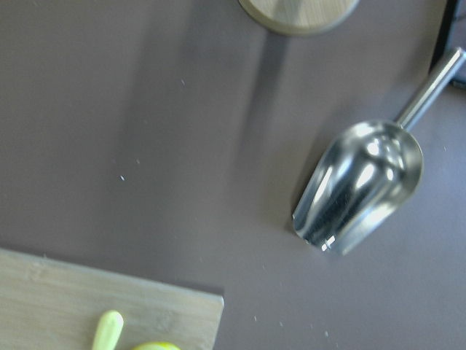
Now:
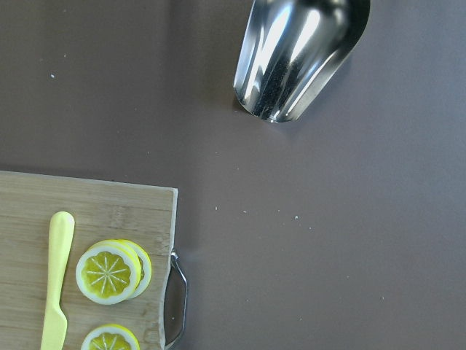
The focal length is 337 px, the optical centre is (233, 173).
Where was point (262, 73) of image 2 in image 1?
[321, 206]
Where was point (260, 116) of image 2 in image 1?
[309, 242]
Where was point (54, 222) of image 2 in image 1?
[103, 321]
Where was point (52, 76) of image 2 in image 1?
[122, 178]
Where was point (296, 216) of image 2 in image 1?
[326, 333]
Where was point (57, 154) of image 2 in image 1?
[112, 249]
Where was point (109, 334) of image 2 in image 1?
out of view
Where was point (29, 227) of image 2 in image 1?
[75, 322]
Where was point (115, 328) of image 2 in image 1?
out of view
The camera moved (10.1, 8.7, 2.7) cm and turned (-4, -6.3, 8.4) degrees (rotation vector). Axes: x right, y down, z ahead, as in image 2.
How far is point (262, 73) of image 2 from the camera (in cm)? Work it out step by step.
Match in image 1: (321, 206)
Lens distortion: small
Corrected for the turn = (321, 206) rotated by (4, 6.3, -8.4) degrees = (364, 167)
Parallax in x = 364 − 262 = 102 px
Pixels from centre = 364 − 233 = 131 px
Depth = (focal length × move right − pixels from centre × move ahead) / parallax = (337 × 10.1 − 131 × 2.7) / 102 = (3403.7 − 353.7) / 102 = 3050 / 102 = 29.9 cm
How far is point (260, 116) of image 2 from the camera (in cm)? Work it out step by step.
Match in image 1: (309, 242)
Lens distortion: small
Corrected for the turn = (309, 242) rotated by (4, 6.3, -8.4) degrees = (356, 205)
Parallax in x = 356 − 260 = 96 px
Pixels from centre = 356 − 233 = 123 px
Depth = (focal length × move right − pixels from centre × move ahead) / parallax = (337 × 10.1 − 123 × 2.7) / 96 = (3403.7 − 332.1) / 96 = 3071.6 / 96 = 32.0 cm
